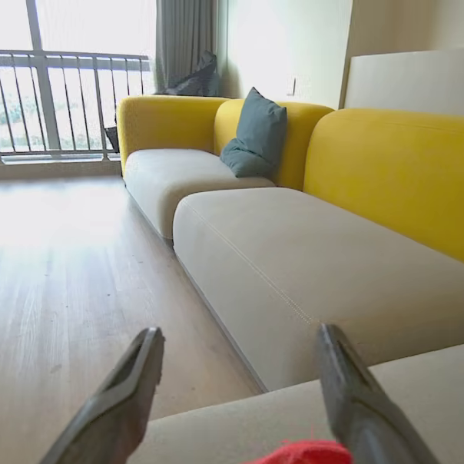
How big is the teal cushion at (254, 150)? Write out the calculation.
Physical span ~ 35.7 cm
Endpoints: (241, 178), (277, 103)
Apparent span = sqrt((277 - 241)**2 + (178 - 103)**2) = 83 px
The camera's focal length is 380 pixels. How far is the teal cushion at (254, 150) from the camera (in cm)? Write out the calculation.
Distance from the camera = focal length * physical span / apparent span = 380 * 35.7 / 83 = 163.4 cm
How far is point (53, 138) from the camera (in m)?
3.282
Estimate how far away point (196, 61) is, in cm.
330.4
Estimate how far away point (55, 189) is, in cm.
279.0
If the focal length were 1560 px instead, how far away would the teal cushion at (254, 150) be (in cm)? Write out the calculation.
Distance from the camera = focal length * physical span / apparent span = 1560 * 35.7 / 83 = 671.0 cm
